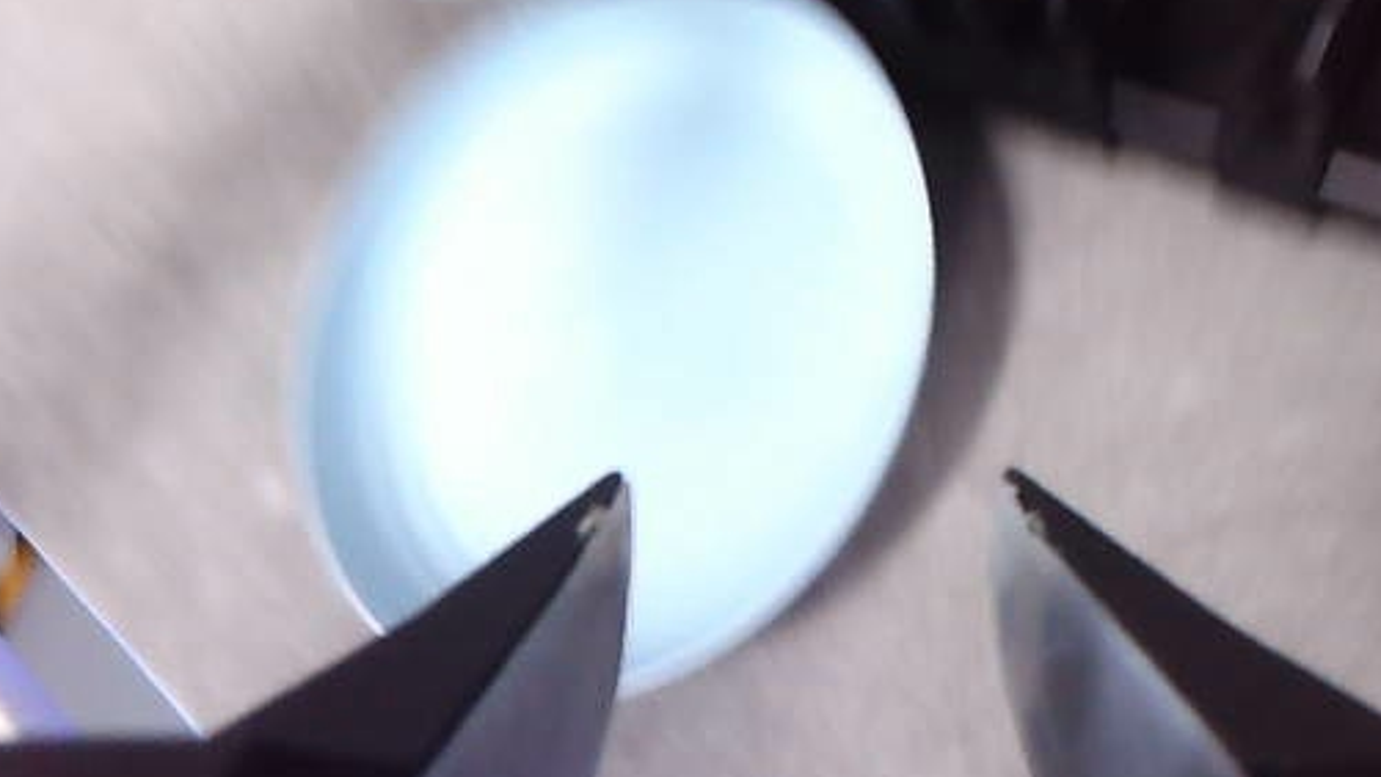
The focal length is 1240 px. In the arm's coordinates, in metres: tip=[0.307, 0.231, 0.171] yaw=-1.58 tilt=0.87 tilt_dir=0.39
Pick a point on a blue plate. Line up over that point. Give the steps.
Blue plate: pixel (629, 296)
Going straight down, the gripper lands at: (1118, 656)
Gap right in the picture ≈ -0.130 m
Gap up in the picture ≈ 0.103 m
Picture right, in the arm's axes = (cos(yaw), sin(yaw)) = (cos(-1.58), sin(-1.58)) = (-0.009, -1.000)
Picture up, in the arm's axes = (-sin(yaw), cos(yaw)) = (1.000, -0.009)
Move = gap right × picture right + gap up × picture up = -0.130 × (-0.009, -1.000) + 0.103 × (1.000, -0.009) = (0.104, 0.129) m
New position = tip + move = (0.307, 0.231) + (0.104, 0.129) = (0.411, 0.360) m
Distance to move = √(0.104² + 0.129²) = 0.166 m
Lined up to begin with (within 0.02 m)? 0.166 ≥ 0.02, so no
